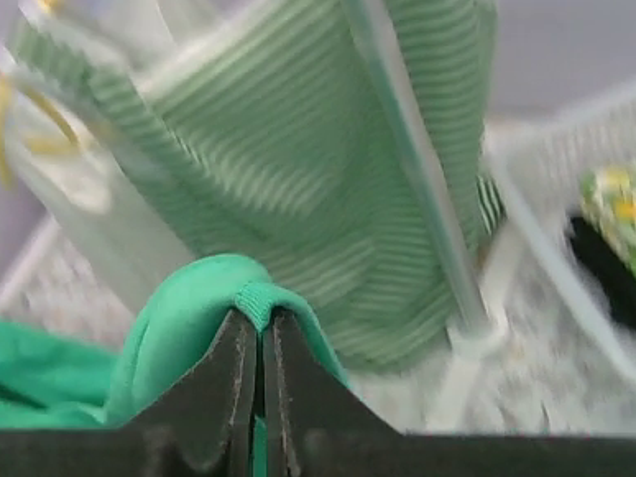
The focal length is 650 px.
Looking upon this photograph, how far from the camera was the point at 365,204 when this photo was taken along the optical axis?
0.507m

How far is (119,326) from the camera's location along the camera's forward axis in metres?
0.762

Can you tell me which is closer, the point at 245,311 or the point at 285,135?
the point at 245,311

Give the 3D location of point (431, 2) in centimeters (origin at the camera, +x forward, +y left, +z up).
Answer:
(36.7, -6.3, 13.3)

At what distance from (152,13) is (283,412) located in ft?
1.545

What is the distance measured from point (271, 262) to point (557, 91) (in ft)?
1.368

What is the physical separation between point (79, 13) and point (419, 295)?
36.6 centimetres

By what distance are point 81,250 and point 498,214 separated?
1.306ft

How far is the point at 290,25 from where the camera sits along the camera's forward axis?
14.71 inches

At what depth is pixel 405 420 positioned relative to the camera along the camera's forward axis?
602 mm

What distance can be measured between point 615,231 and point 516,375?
0.502ft

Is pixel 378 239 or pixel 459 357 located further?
pixel 459 357

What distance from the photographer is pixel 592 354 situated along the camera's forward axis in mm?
589

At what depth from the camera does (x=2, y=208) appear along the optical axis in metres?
0.892

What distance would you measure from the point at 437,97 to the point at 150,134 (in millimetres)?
177

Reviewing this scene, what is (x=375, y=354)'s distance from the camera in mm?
608

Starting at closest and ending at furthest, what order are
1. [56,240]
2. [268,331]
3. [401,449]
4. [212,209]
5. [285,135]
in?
[401,449]
[268,331]
[285,135]
[212,209]
[56,240]

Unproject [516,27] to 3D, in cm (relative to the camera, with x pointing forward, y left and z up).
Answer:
(69.2, -20.8, 22.2)

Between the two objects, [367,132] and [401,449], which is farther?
[367,132]

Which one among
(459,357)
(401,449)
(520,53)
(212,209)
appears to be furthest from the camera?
(520,53)

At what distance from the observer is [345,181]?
0.481 m

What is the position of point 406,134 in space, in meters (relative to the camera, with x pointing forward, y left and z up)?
(0.407, -0.054, 0.065)

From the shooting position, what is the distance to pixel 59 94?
0.350m
